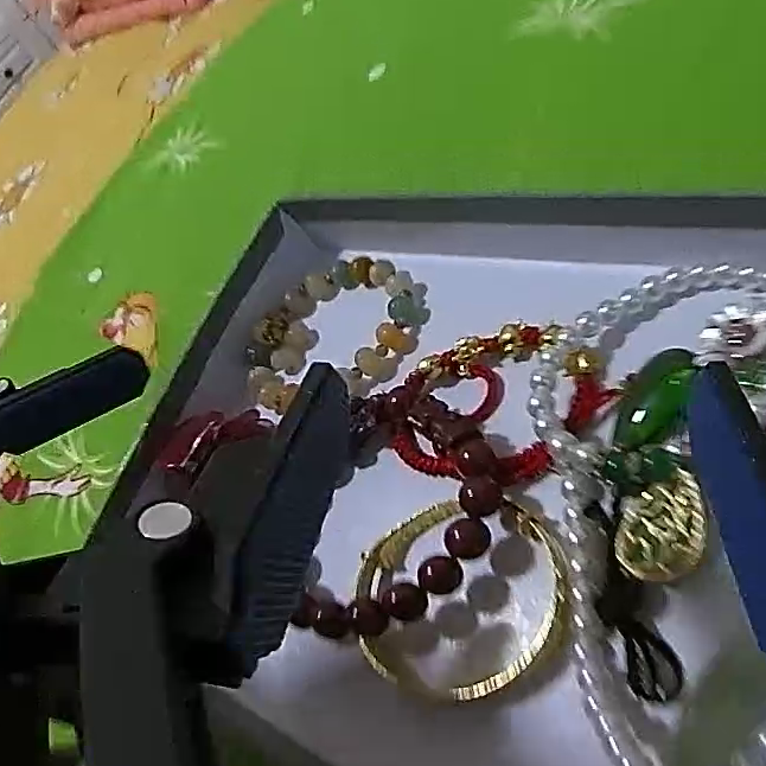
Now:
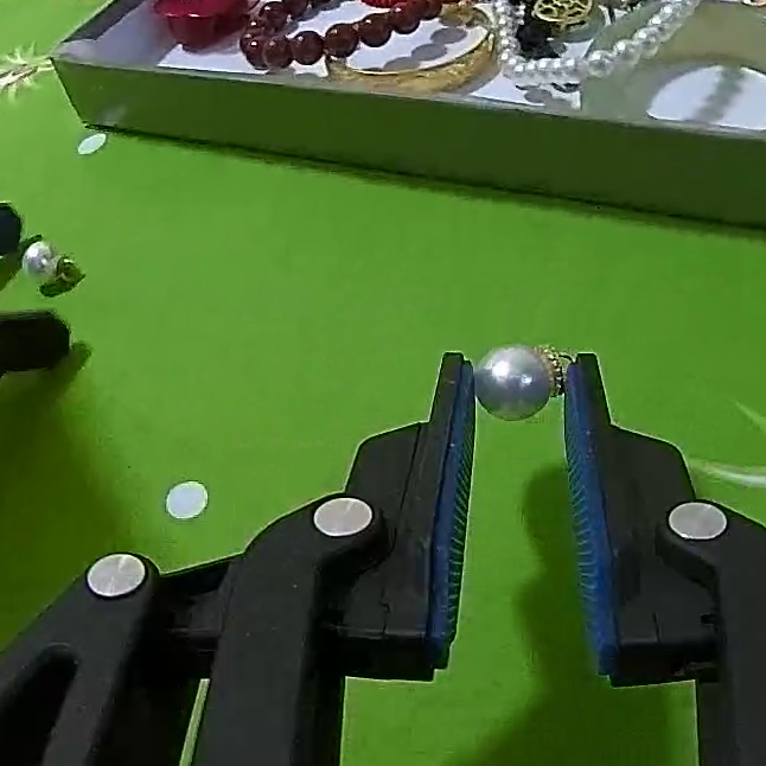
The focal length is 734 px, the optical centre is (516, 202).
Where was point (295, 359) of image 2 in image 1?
out of view
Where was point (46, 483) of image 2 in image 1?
out of view
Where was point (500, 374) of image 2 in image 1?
out of view
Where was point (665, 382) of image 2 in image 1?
out of view
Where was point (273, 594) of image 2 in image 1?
on the gripper
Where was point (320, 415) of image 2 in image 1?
out of view
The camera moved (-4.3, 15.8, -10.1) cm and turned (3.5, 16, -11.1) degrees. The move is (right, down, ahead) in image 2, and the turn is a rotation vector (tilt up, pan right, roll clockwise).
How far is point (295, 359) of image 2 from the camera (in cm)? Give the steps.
Same point in image 1: out of view, so can't triangulate
Depth ~ 16.8 cm
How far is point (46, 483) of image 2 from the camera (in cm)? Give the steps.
Same point in image 1: out of view, so can't triangulate
Depth ~ 14.4 cm
